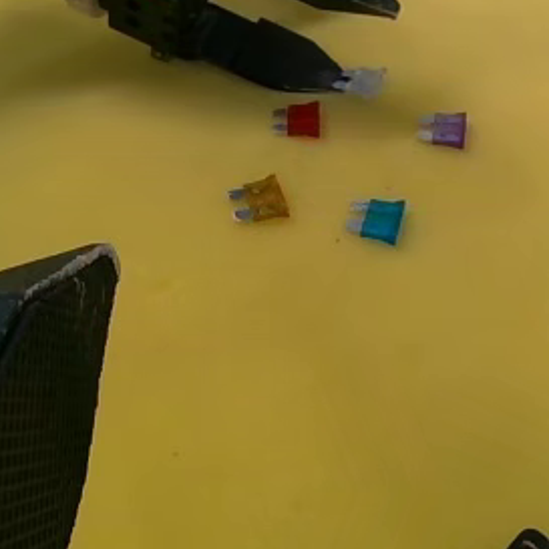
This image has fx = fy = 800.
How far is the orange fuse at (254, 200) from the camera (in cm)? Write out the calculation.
Actual size ≈ 1.7 cm
Edge pixels: (236, 205), (283, 195)
Apparent size = √((283 − 236)² + (205 − 195)²) = 48 px
Depth = focal length × actual size / apparent size = 800 × 1.7 / 48 = 28.3 cm
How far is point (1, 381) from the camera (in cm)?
6.7
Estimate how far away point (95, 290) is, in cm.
9.4
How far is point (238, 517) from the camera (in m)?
0.196
